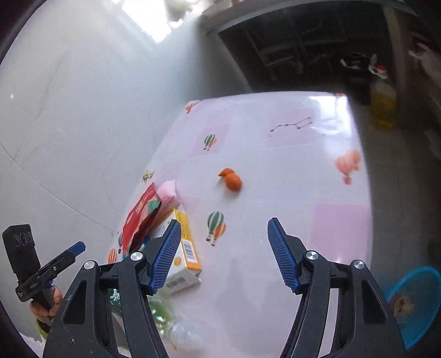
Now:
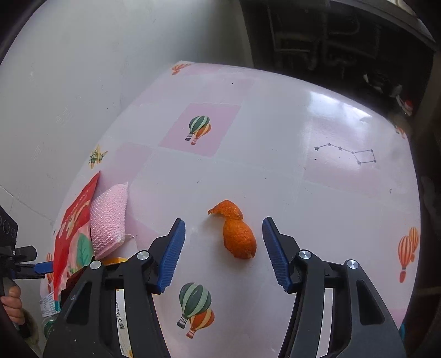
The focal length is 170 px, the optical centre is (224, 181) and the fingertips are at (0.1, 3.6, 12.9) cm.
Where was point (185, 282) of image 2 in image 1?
[210, 213]
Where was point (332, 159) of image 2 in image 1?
[281, 132]
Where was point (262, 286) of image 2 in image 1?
[248, 202]
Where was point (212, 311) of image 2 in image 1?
[224, 223]
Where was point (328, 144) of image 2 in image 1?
[278, 125]
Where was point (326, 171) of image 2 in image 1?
[277, 140]
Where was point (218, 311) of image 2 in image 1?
[228, 222]
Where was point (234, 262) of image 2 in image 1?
[232, 194]
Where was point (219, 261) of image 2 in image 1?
[225, 196]
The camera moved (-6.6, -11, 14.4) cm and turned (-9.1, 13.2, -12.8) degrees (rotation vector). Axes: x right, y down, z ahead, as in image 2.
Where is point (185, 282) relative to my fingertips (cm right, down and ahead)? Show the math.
Same point in image 1: (210, 213)
Lens distortion: too large to triangulate
Depth by eye ~ 15.6 cm
Right of the camera ~ -4.2 cm
Down from the camera ~ 10.9 cm
From the fingertips = (right, down, depth) - fingertips = (-4.2, 10.9, 15.6) - (0.1, 3.6, 12.9) = (-4.3, 7.3, 2.7) cm
Would the fingertips close on that exact spot? no
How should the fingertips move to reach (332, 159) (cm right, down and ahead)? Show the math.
Same point in image 1: (281, 132)
Lens distortion: too large to triangulate
Depth by eye ~ 19.6 cm
Right of the camera ~ 14.6 cm
Down from the camera ~ -2.9 cm
From the fingertips = (right, down, depth) - fingertips = (14.6, -2.9, 19.6) - (0.1, 3.6, 12.9) = (14.5, -6.5, 6.7) cm
Would the fingertips close on that exact spot? no
